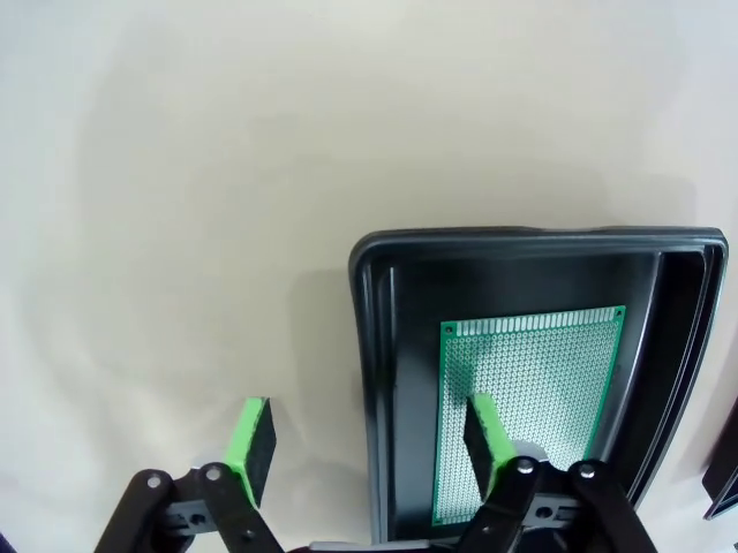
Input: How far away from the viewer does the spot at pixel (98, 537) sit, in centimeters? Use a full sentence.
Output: Looking through the camera, the spot at pixel (98, 537) is about 20.0 centimeters away.
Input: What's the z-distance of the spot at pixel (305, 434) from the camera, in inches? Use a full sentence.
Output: The distance between the lens and the spot at pixel (305, 434) is 6.5 inches.
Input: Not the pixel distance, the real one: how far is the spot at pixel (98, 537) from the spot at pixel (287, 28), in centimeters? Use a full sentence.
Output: The straight-line distance between the spot at pixel (98, 537) and the spot at pixel (287, 28) is 31.4 centimeters.
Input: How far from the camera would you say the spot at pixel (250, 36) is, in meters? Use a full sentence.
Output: Measured from the camera, the spot at pixel (250, 36) is 0.112 meters away.
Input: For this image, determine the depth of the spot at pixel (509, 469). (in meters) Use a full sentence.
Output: The camera sees the spot at pixel (509, 469) at a depth of 0.098 meters.
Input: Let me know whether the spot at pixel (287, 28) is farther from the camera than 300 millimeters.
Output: No
